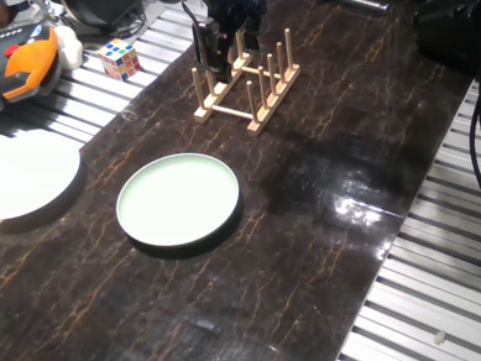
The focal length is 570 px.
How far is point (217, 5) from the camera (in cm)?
71.8
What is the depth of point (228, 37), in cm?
75.0
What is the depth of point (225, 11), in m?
0.735
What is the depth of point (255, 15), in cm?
79.3
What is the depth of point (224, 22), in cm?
74.0
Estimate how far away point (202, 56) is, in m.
0.751
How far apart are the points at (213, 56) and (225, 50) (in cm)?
2.9
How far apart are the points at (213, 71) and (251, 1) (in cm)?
12.4
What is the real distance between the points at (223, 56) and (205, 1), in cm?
7.3
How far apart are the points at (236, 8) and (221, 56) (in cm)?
6.7
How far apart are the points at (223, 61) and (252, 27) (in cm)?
9.3
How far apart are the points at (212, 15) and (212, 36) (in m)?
0.033
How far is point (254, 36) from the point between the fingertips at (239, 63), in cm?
4.7
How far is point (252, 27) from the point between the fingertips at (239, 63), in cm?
5.5
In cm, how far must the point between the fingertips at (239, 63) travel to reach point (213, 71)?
6.0
